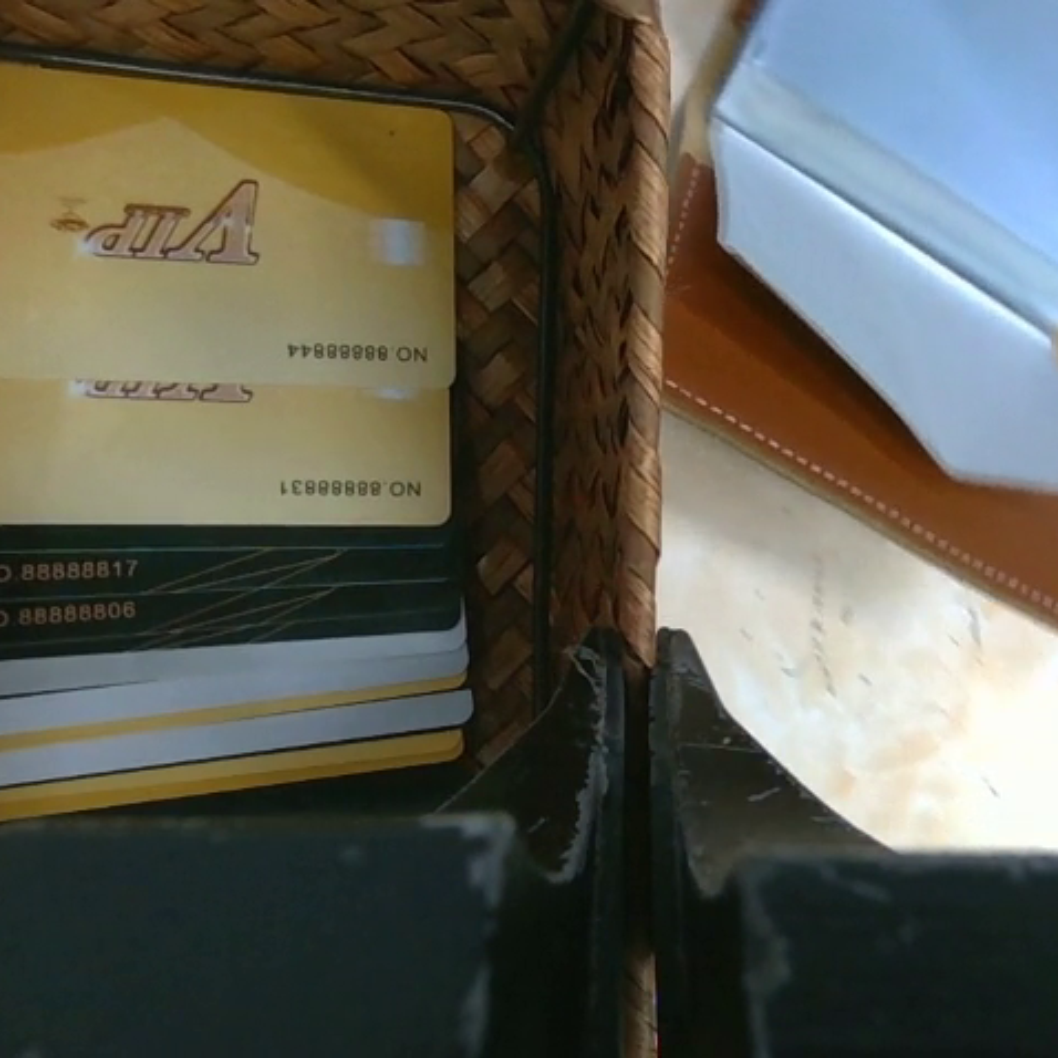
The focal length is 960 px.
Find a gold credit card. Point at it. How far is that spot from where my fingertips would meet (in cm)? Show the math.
Where the fingertips would meet: pixel (642, 656), depth ≈ 14.9 cm
Gold credit card: pixel (193, 233), depth ≈ 16.3 cm
Ahead = object depth − fingertip depth = 16.3 − 14.9 = 1.4 cm
Right of the fingertips ≈ -7.7 cm
Down from the fingertips ≈ -7.0 cm
Distance = √(ahead² + right² + down²) = √(1.4² + (-7.7)² + (-7.0)²) = 10.5 cm
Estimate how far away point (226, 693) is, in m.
0.165
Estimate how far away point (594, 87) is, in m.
0.136
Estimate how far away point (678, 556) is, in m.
0.204
